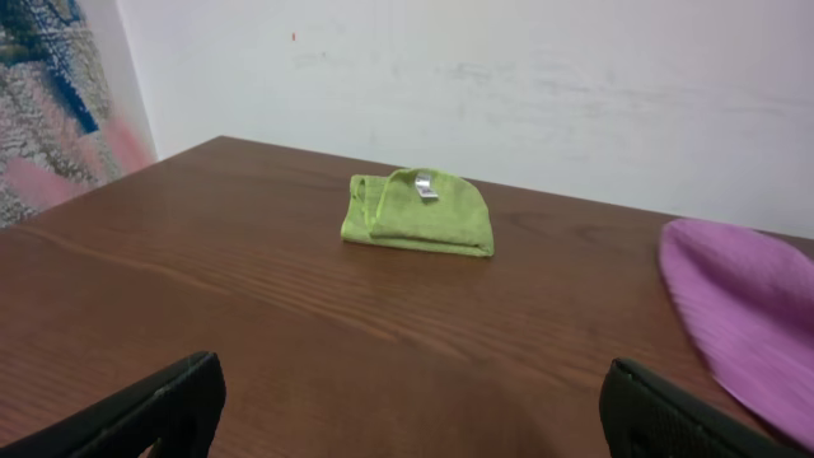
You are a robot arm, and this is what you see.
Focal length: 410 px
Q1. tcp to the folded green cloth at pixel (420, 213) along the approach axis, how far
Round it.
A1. 36 centimetres

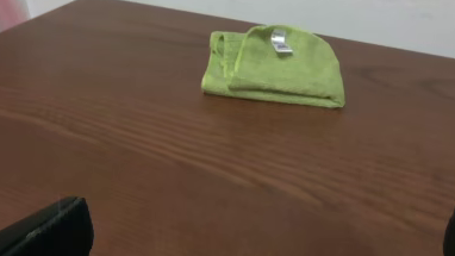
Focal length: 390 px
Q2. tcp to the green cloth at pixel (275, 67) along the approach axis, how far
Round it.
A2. 36 centimetres

